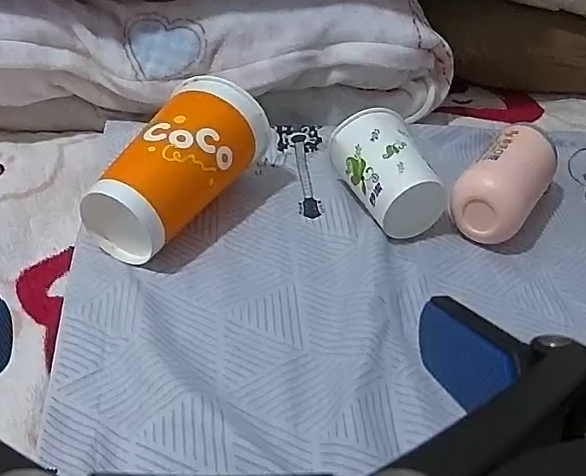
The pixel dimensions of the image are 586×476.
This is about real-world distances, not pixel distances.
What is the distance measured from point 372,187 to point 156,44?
22.0 cm

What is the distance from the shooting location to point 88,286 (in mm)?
384

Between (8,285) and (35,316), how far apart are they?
3.5 centimetres

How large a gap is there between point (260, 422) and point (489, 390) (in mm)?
223

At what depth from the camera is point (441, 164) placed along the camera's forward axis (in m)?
0.531

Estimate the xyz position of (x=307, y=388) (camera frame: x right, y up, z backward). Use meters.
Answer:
(0.009, -0.082, -0.342)

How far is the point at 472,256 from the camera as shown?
1.455ft

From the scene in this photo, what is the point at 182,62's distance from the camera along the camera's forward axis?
0.504 m

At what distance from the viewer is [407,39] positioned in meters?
0.532

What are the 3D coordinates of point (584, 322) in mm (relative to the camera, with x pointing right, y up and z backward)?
(199, -62, -399)

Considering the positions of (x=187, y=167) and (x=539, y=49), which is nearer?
(x=187, y=167)

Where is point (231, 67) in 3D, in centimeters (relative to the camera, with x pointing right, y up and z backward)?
(-4.9, 14.1, -51.3)

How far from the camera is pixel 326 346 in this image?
0.366 m

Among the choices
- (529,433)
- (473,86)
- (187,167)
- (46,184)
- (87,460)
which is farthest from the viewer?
(473,86)

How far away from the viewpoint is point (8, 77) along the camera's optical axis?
458 millimetres

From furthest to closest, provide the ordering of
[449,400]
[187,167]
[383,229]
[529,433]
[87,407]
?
[383,229], [187,167], [449,400], [87,407], [529,433]

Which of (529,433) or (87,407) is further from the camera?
(87,407)

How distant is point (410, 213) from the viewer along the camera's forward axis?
0.428 m

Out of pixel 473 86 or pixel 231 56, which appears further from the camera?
pixel 473 86

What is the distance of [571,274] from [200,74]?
1.105ft

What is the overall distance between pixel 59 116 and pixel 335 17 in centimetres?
25.4

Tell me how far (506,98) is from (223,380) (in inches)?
20.71

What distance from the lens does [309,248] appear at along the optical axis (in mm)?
435
